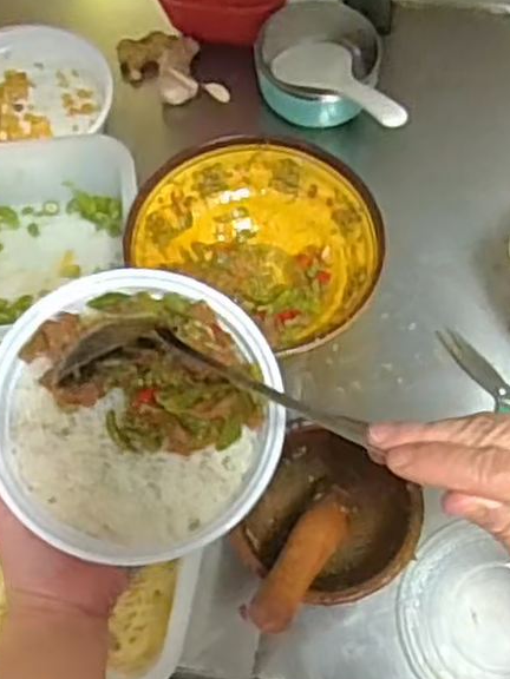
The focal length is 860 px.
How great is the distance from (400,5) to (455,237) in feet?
1.168

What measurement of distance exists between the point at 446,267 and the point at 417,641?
35.3 centimetres

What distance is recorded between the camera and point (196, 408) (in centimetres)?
48.2

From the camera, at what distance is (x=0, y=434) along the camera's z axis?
19.20 inches

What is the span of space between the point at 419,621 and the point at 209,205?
43.2 cm

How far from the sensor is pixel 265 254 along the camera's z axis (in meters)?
0.846

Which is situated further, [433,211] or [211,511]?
[433,211]

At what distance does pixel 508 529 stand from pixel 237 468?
18.9 centimetres

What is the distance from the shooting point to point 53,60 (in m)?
0.970

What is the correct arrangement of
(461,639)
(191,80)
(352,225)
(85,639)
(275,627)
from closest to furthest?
(85,639) → (275,627) → (461,639) → (352,225) → (191,80)

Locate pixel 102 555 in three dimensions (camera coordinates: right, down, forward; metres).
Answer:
(-0.085, 0.121, 0.476)

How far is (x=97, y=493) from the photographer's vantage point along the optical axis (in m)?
0.483

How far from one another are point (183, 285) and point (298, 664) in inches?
14.17

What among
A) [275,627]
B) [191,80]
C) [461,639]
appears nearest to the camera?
[275,627]

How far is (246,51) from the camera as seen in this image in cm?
93.4

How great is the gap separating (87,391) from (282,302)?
0.338 m

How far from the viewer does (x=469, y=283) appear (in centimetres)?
81.7

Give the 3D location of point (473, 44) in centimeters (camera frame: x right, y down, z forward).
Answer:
(26.0, -34.7, 103.3)

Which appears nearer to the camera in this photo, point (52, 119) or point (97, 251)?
point (97, 251)

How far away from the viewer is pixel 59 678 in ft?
1.506

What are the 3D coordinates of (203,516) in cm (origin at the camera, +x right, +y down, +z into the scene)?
(-2.9, 10.0, 47.8)

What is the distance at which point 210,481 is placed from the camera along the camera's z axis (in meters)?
0.490

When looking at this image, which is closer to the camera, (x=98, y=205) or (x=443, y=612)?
(x=443, y=612)
